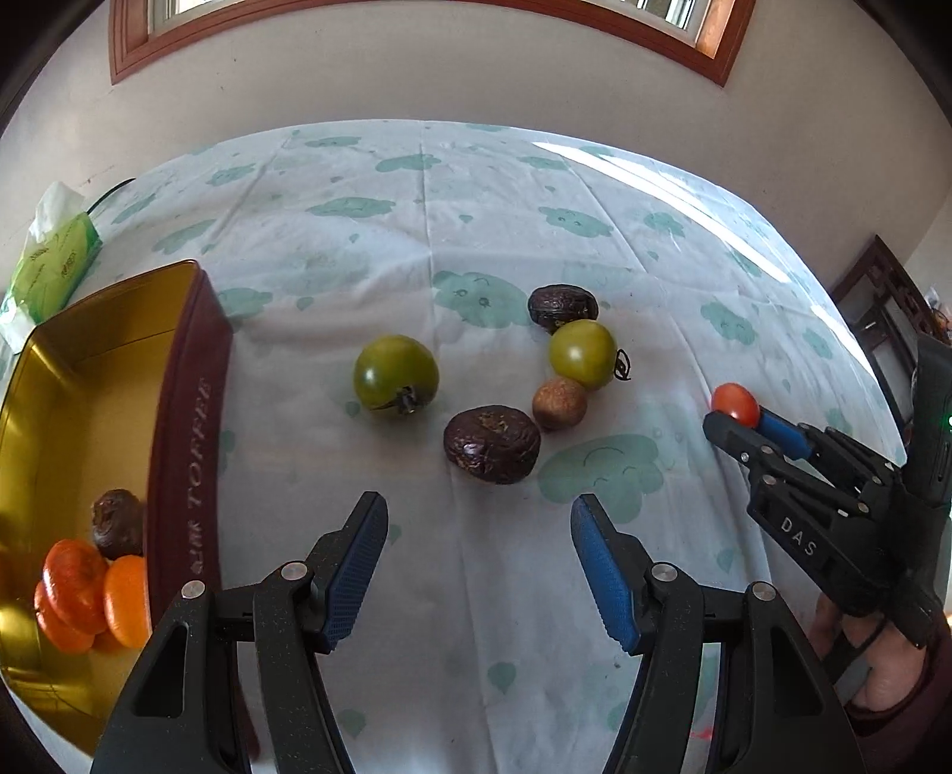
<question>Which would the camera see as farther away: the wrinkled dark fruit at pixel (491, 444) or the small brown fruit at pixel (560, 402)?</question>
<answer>The small brown fruit is the more distant one.</answer>
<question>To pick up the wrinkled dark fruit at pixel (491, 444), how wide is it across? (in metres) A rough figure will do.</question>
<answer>It's about 0.04 m across.</answer>
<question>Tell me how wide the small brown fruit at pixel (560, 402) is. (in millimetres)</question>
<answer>Approximately 25 mm.</answer>
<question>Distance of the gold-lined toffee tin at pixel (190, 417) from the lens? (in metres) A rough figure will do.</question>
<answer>Approximately 0.12 m.</answer>
